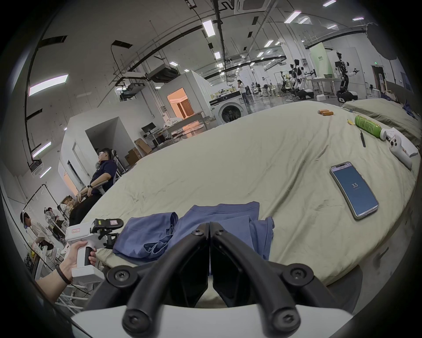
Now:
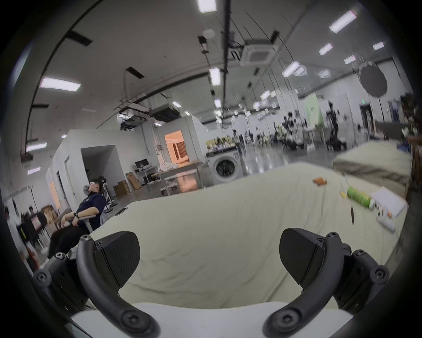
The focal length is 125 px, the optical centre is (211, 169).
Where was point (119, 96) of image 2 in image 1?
[111, 70]
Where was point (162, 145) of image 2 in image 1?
[166, 105]
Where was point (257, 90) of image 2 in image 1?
[259, 39]
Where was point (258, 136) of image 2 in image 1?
[266, 86]
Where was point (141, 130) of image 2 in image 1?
[142, 96]
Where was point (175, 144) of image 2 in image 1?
[179, 103]
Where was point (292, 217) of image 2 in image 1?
[295, 137]
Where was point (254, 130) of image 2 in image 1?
[260, 80]
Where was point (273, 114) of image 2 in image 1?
[279, 63]
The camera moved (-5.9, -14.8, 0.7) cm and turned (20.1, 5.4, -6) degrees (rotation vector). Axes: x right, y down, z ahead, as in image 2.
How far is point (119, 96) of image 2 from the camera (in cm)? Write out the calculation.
In image 1: (111, 70)
Lens distortion: too large to triangulate
Depth by eye ≈ 494.3 cm
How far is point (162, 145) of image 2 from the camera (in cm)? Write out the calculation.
In image 1: (166, 105)
Lens distortion: too large to triangulate
Depth by eye ≈ 720.1 cm
